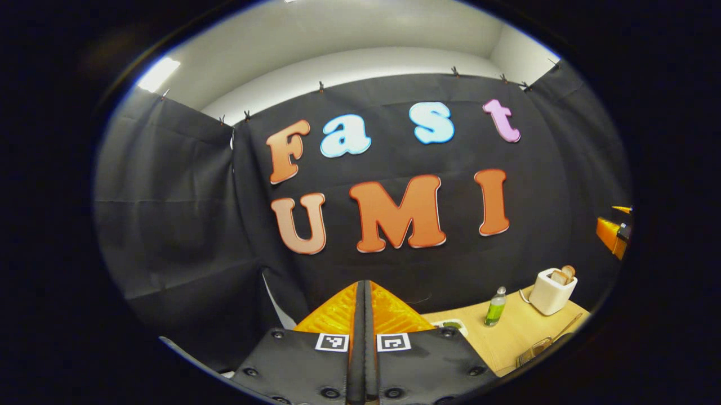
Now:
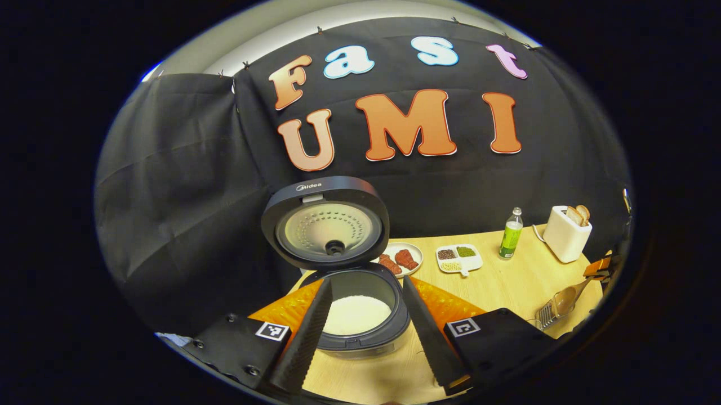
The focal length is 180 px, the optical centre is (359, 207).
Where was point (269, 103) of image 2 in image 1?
[265, 172]
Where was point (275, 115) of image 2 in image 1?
[269, 187]
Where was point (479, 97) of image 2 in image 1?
[471, 178]
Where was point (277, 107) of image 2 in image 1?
[272, 179]
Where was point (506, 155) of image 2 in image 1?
[494, 236]
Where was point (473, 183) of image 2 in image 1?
[461, 268]
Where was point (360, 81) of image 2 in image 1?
[355, 162]
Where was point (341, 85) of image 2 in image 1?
[336, 166]
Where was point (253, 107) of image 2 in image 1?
[248, 172]
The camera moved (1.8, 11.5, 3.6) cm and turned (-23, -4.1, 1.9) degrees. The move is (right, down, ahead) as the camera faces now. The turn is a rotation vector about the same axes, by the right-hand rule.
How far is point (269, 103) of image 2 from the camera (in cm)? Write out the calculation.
Same point in image 1: (265, 172)
Lens distortion: too large to triangulate
Depth by eye ≈ 78.4 cm
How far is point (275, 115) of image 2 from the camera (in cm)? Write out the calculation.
Same point in image 1: (269, 187)
Lens distortion: too large to triangulate
Depth by eye ≈ 80.6 cm
